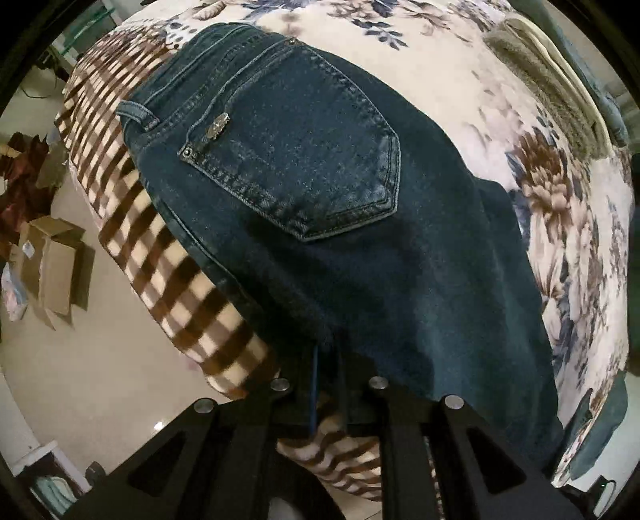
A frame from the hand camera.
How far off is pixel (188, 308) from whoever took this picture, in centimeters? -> 14.2 centimeters
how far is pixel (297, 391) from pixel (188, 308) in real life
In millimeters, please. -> 106 millimeters
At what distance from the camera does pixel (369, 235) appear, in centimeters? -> 12.0 centimeters
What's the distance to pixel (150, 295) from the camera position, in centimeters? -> 14.8 centimeters
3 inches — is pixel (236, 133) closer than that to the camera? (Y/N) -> N
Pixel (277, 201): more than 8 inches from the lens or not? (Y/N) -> N
